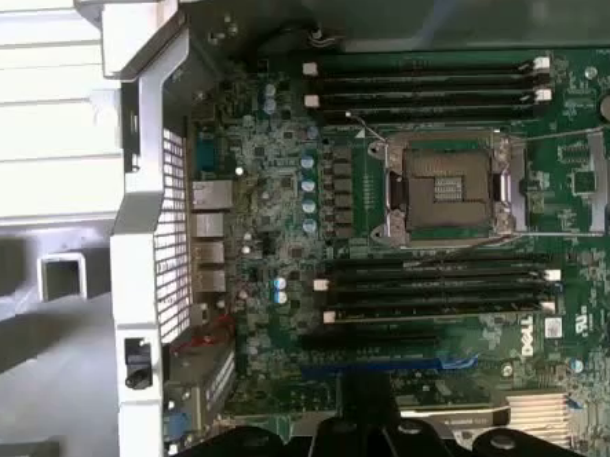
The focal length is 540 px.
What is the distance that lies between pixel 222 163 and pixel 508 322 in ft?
0.713

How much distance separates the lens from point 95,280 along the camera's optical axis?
35.0cm

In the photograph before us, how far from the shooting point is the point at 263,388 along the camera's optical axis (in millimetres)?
332

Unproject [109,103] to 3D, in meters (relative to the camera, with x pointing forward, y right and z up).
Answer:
(0.221, -0.079, 0.051)

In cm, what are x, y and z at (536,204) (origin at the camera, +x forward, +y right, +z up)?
(35.5, 15.4, 1.6)

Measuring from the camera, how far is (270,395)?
1.048 ft

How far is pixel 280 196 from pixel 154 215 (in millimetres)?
151

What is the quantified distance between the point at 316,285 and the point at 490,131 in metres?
0.153

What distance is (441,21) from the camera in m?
0.300

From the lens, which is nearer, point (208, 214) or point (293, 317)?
point (208, 214)

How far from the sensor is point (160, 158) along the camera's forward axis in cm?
22.1

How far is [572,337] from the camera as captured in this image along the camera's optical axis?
0.357 m

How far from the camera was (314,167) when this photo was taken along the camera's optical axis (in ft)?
1.166

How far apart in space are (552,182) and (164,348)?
0.272 metres

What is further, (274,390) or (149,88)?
(274,390)

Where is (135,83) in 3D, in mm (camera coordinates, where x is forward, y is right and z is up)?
(223, -69, 60)

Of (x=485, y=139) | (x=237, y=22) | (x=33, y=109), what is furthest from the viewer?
(x=33, y=109)

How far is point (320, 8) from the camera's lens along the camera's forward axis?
10.66 inches

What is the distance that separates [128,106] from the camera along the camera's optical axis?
8.74 inches

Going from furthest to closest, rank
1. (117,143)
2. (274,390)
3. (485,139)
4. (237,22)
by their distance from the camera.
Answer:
(485,139) → (274,390) → (237,22) → (117,143)

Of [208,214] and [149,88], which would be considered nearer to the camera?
[149,88]

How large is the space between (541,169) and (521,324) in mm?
104

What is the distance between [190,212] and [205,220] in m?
0.010
